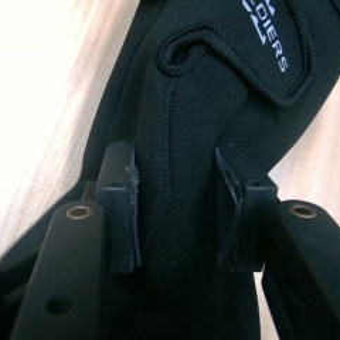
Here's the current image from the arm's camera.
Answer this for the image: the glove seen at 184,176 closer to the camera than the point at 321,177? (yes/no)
yes
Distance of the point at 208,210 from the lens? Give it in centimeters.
9.3 centimeters.
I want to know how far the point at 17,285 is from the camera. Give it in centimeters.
The depth is 6.4 centimeters.
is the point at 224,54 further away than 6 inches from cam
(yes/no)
no
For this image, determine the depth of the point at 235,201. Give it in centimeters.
Looks like 8.0 centimeters.
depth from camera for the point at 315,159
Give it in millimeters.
Roughly 162 millimeters from the viewpoint.
